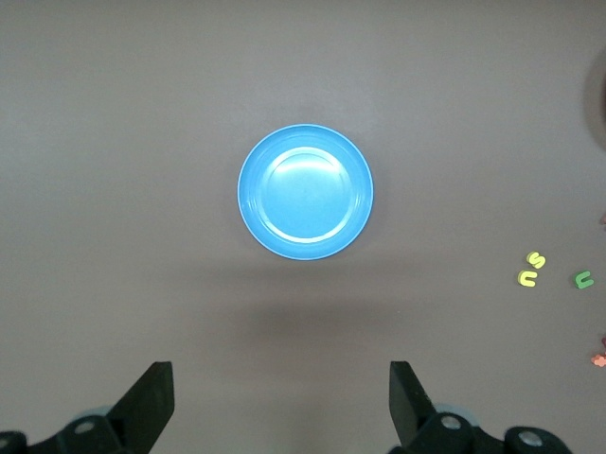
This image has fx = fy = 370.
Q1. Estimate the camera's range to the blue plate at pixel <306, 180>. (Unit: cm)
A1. 54.8

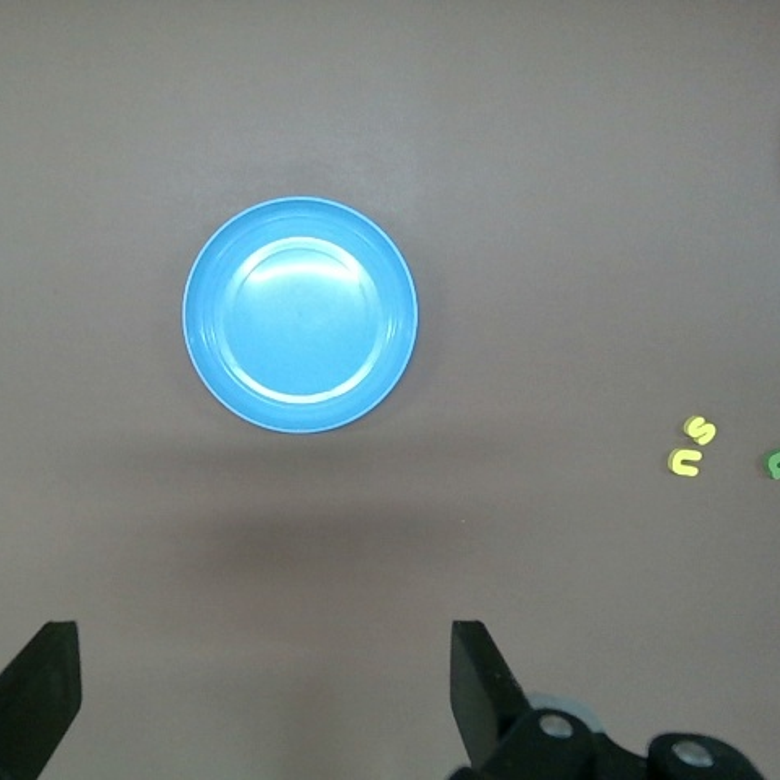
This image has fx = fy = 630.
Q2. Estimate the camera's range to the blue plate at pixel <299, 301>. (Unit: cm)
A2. 54.3

